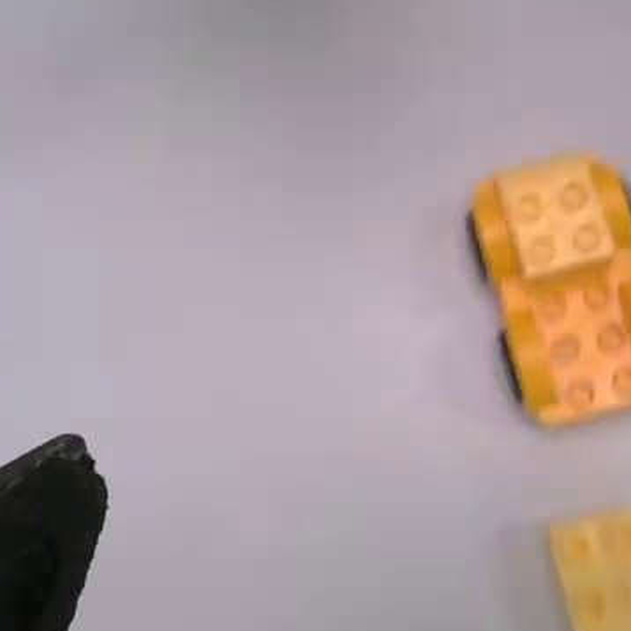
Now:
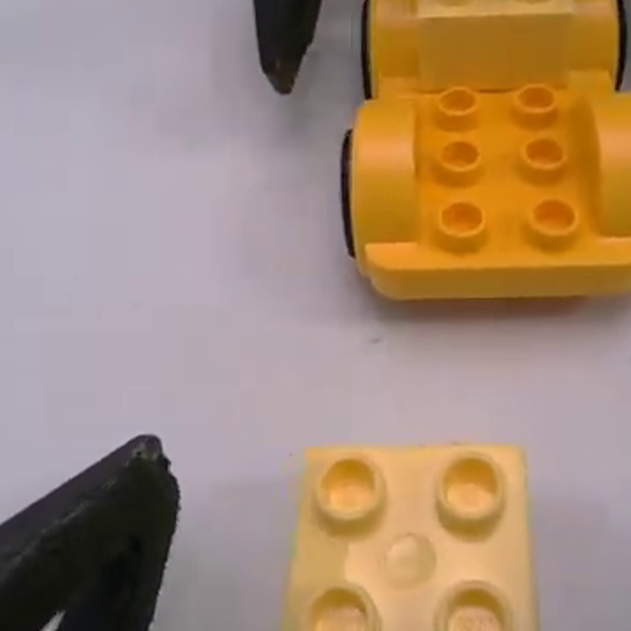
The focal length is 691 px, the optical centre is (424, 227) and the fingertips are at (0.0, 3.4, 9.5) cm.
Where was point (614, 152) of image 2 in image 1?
out of view
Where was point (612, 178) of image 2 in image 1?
out of view
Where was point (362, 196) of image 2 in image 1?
[528, 382]
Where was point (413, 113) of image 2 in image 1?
[533, 317]
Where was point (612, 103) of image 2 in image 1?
out of view
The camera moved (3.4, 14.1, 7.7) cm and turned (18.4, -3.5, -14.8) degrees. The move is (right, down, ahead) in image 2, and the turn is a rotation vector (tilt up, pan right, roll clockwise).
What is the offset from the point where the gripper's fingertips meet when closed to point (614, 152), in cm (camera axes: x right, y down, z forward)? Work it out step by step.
Same point in image 1: out of view, so can't triangulate
Estimated depth ≈ 12.2 cm
Right of the camera = (x - centre x) · depth / focal length = (614 - 424) · 12.2 / 691 = 3.4 cm
Down from the camera = (y - centre y) · depth / focal length = (152 - 227) · 12.2 / 691 = -1.3 cm
Offset = (right, down, depth) - fingertips = (3.4, -1.3, 12.2) - (0.0, 3.4, 9.5) = (3.4, -4.7, 2.7) cm
Between the fingers? no
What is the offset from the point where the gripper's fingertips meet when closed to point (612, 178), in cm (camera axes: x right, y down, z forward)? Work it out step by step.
Same point in image 1: out of view, so can't triangulate
Estimated depth ≈ 12.2 cm
Right of the camera = (x - centre x) · depth / focal length = (612 - 424) · 12.2 / 691 = 3.3 cm
Down from the camera = (y - centre y) · depth / focal length = (178 - 227) · 12.2 / 691 = -0.9 cm
Offset = (right, down, depth) - fingertips = (3.3, -0.9, 12.2) - (0.0, 3.4, 9.5) = (3.3, -4.3, 2.7) cm
Between the fingers? no
